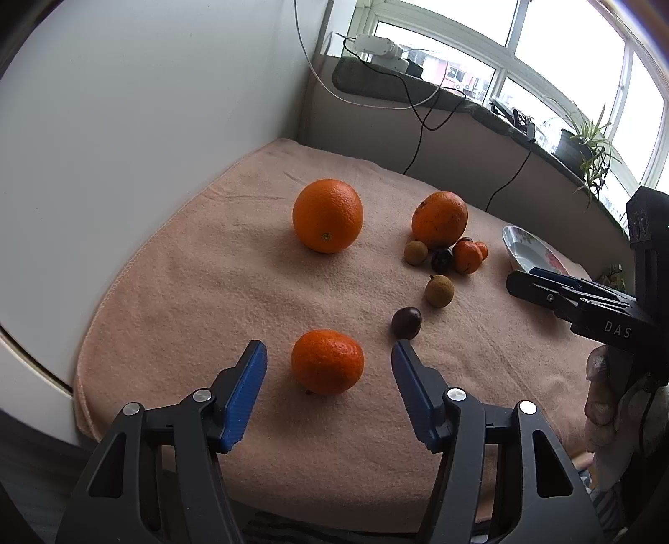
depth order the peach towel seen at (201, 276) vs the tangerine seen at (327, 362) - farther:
The peach towel.
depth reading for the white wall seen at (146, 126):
12.6 centimetres.
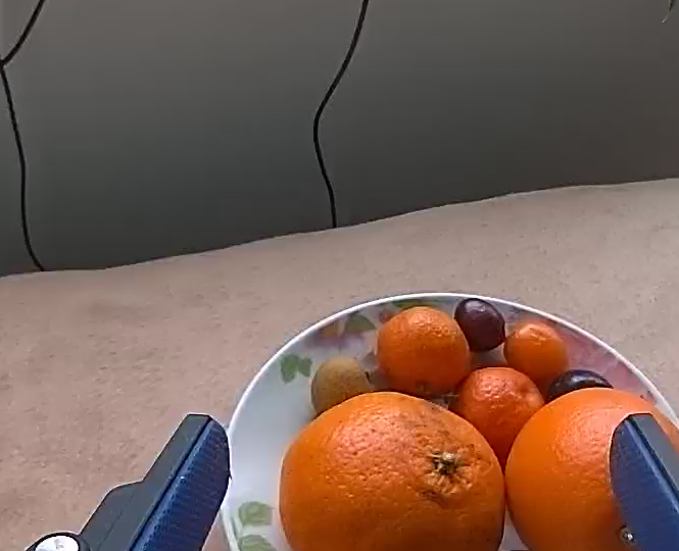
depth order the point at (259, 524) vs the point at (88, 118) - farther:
The point at (88, 118).
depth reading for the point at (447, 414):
20.0 centimetres.
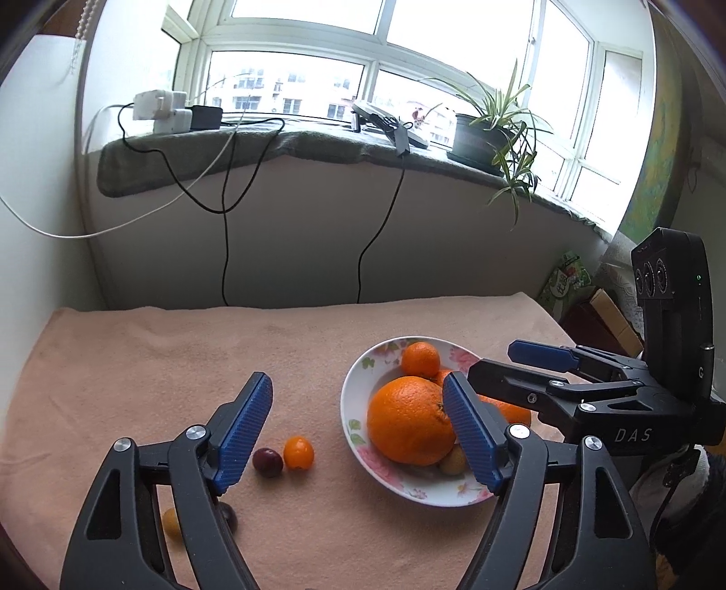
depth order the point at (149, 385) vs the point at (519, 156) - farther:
The point at (519, 156).
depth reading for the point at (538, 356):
18.2 centimetres.
